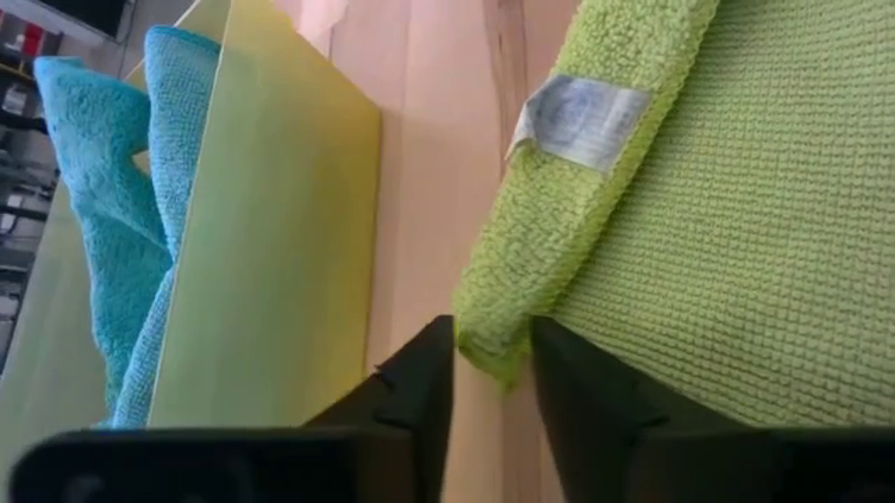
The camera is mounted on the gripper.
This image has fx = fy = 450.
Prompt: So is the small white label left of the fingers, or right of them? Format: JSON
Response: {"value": "right"}

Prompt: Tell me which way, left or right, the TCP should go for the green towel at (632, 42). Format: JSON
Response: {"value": "right"}

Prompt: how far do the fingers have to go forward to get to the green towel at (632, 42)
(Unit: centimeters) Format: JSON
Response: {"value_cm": 1.3}

